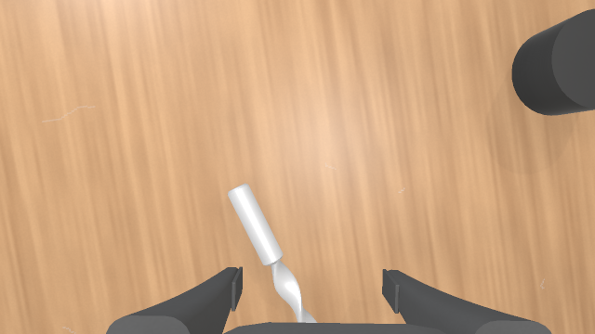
Prompt: Checking alignment with the cylinder: does the arm go left or right?
Response: With the gripper as reference, the cylinder sits to the right.

Prompt: do i go right to grab the drill bit? Reply YES or NO.
Response: NO.

Prompt: What left-right and up-down translation of the end effector aligns it with the spot at (541, 125), leaving depth alone? In meters, please.
Response: The alignment correction needed for the spot at (541, 125) in the tool frame is 0.114 m right and 0.070 m up.

